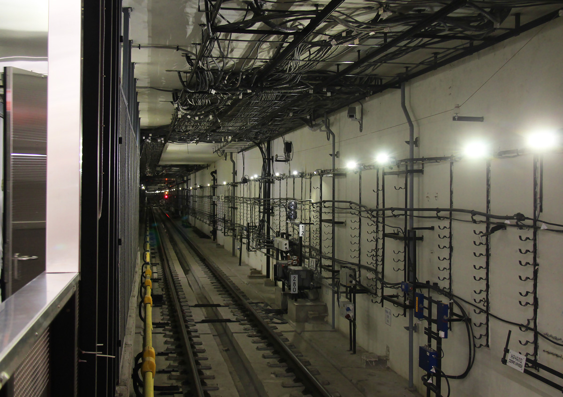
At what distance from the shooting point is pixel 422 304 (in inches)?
232

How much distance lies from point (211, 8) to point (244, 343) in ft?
18.8

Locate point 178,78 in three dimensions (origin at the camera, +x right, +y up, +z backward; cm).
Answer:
(-191, 223, -815)

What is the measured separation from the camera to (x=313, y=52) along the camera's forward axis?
5.68m

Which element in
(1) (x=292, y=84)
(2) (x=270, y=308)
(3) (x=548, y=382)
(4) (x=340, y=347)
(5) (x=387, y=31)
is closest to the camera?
(3) (x=548, y=382)

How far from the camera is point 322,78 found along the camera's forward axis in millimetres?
7031

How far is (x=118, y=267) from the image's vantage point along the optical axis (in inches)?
134

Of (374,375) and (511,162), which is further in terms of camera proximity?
(374,375)

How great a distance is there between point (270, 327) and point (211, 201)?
16051mm

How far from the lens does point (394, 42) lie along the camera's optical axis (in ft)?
15.6

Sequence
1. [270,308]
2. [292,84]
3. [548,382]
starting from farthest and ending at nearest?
[270,308] > [292,84] > [548,382]

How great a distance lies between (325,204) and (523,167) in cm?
538

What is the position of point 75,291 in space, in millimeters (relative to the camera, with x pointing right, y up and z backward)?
(-734, -333, -1568)

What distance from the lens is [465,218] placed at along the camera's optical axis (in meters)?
5.45

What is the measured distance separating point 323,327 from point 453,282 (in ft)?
13.5

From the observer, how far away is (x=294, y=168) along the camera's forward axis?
11.9m

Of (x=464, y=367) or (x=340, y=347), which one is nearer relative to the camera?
(x=464, y=367)

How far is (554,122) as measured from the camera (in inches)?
168

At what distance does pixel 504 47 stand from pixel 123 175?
4.32 m

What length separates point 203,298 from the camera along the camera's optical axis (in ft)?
40.7

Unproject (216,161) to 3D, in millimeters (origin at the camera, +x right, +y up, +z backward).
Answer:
(-3547, 2049, -24031)

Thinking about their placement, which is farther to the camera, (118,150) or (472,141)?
(472,141)

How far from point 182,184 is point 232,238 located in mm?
29246
